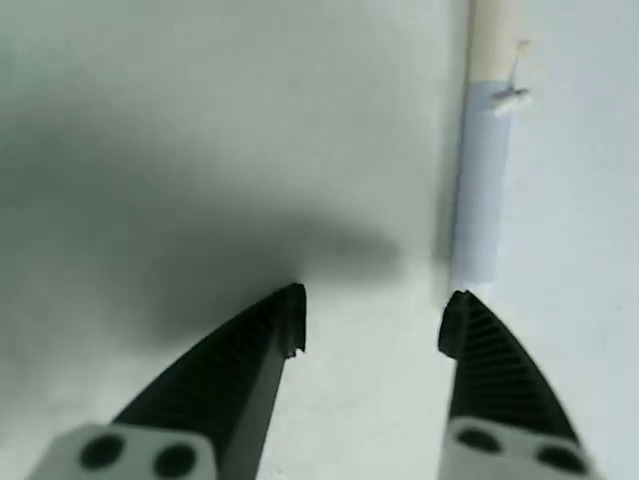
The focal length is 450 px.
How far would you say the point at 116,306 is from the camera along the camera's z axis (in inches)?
5.08

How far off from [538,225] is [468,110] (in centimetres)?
5.5

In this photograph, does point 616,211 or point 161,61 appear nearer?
point 161,61

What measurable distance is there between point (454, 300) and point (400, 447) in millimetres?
82

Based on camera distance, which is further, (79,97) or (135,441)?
(79,97)

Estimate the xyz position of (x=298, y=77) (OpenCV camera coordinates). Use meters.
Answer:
(-0.009, -0.048, 0.132)

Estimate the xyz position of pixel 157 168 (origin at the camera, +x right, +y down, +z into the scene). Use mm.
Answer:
(-47, -20, 124)

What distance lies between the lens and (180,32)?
0.118 m

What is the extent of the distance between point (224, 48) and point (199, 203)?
43 mm

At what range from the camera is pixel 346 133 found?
0.141 metres

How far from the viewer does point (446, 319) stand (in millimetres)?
129

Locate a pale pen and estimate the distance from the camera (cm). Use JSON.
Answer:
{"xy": [481, 191], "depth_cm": 15.6}

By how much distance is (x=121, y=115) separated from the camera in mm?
118

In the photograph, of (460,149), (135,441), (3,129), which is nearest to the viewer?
(135,441)

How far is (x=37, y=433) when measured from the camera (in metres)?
0.129

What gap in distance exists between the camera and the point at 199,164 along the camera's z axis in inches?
5.04

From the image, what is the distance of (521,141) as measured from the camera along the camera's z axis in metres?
0.162

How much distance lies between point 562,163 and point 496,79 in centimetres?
4.8
